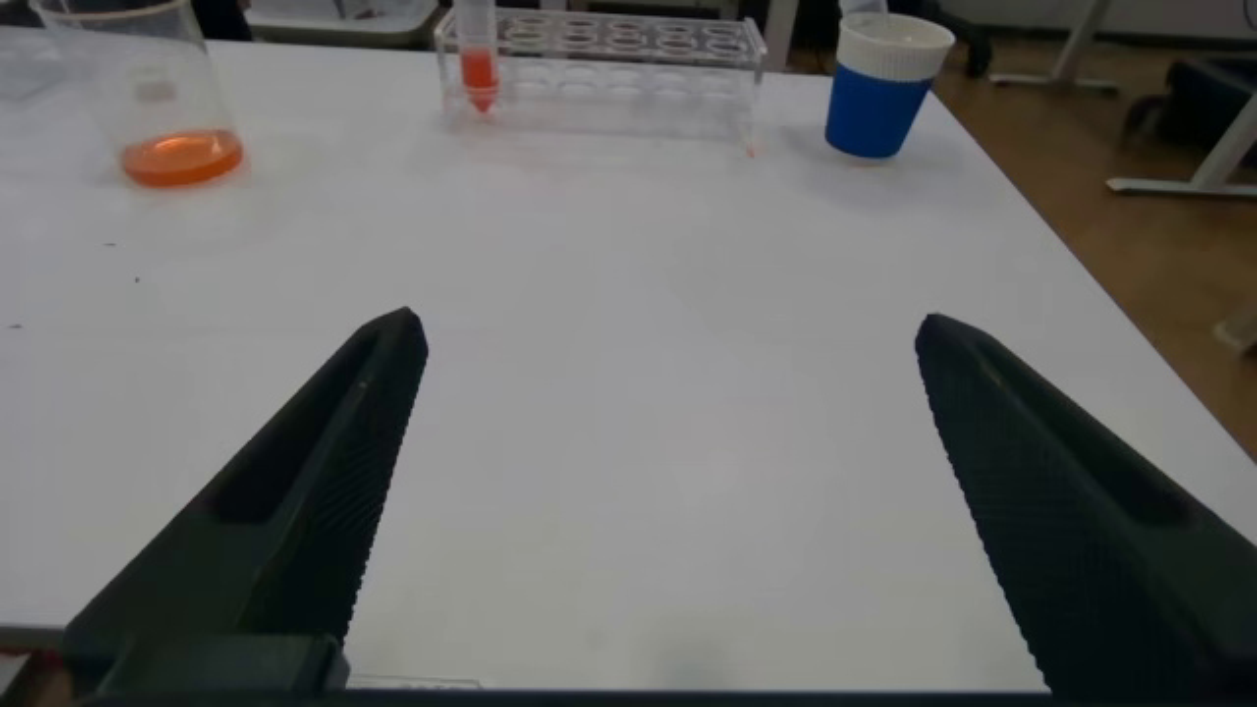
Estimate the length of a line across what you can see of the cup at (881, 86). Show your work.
Physical size ≈ 6.5 cm
Edge pixels: (833, 79), (926, 93)
Size in the image = √((926 - 833)² + (93 - 79)²) = 94 px
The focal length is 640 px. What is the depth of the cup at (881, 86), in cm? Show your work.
Depth = focal length · physical size / size in the image = 640 · 6.5 / 94 = 44.3 cm
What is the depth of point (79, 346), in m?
0.312
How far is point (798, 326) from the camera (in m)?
0.350
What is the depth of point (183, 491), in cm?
25.6
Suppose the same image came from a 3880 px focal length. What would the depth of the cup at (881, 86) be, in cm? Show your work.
Depth = focal length · physical size / size in the image = 3880 · 6.5 / 94 = 268.3 cm
